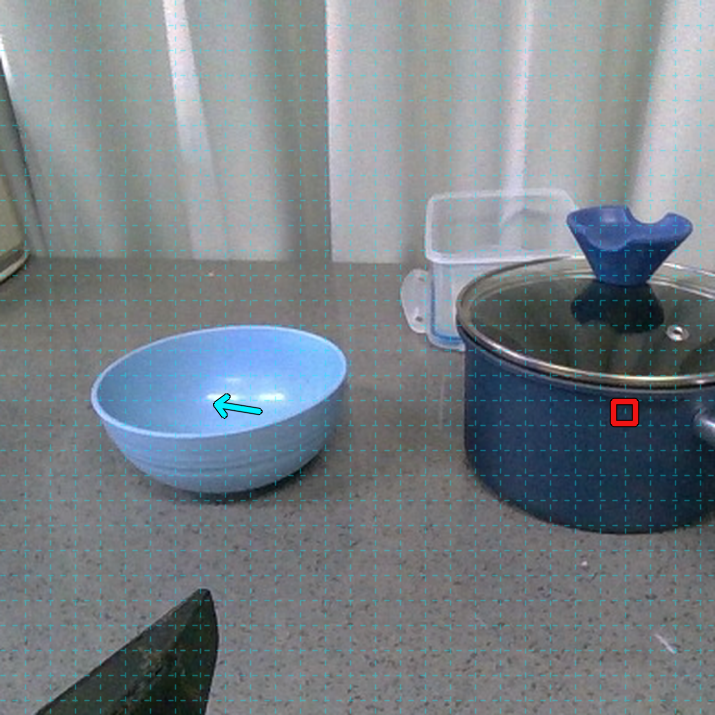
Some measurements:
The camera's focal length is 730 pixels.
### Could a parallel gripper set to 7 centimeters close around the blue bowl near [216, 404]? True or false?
False

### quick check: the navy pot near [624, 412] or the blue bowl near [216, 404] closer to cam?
navy pot

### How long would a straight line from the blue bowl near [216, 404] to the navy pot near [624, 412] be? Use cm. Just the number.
25.4

